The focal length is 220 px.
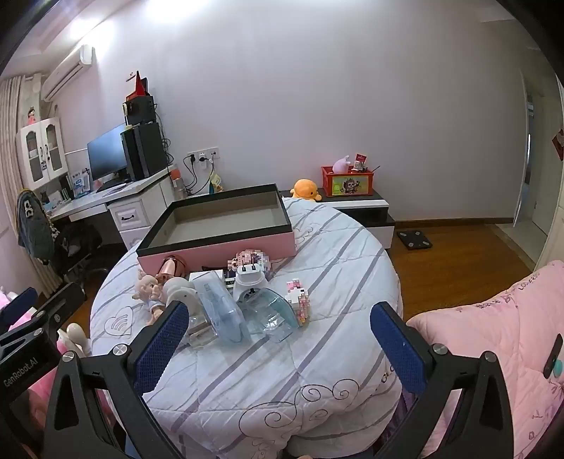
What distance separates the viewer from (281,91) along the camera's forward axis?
4.016ft

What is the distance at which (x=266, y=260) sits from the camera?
0.331m

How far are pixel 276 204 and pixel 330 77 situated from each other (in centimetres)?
125.3

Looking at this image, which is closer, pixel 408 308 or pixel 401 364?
pixel 401 364

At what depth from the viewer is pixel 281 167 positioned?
1.509 meters

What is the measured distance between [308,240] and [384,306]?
1.006 feet

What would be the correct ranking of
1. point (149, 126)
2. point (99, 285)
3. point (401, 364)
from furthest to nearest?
point (99, 285) → point (149, 126) → point (401, 364)

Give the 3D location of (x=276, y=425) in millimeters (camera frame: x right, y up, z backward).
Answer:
(-2, -174, -152)

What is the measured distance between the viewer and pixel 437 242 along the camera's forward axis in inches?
58.15

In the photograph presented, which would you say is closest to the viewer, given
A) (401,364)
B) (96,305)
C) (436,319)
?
(401,364)

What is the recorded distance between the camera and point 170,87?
1.163 meters

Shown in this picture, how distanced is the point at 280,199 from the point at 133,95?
4.645ft

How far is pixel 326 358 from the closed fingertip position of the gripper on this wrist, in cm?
12.2

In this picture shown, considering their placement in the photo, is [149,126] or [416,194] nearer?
[149,126]

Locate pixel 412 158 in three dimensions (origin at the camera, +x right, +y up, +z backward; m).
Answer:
(1.083, 0.673, -1.408)

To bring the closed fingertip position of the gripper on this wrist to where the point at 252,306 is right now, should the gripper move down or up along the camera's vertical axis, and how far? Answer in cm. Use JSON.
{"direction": "down", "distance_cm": 3.5}

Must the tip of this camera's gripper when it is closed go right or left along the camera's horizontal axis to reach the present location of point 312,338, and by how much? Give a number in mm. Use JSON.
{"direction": "right", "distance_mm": 38}

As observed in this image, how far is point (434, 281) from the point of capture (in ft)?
3.720

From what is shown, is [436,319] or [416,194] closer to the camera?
[436,319]

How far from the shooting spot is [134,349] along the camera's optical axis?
0.062 meters

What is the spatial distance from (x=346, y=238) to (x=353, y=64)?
1.479m

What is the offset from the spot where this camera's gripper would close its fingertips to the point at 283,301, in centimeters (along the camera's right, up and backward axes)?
(0.5, -2.4, -8.9)

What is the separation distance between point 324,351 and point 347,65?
1.668 m

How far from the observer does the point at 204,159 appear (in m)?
1.464

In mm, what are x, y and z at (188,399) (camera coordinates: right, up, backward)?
(-92, -161, -166)

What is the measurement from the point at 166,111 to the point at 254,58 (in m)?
0.751

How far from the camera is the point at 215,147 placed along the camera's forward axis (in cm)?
143.3
